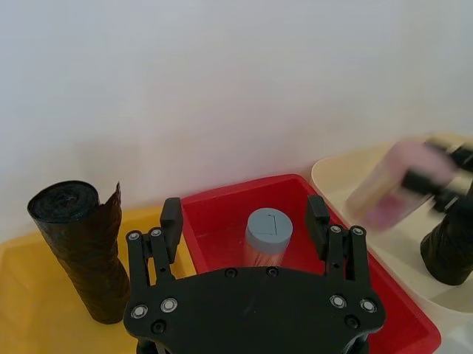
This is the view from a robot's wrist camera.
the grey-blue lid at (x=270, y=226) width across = 0.05 m
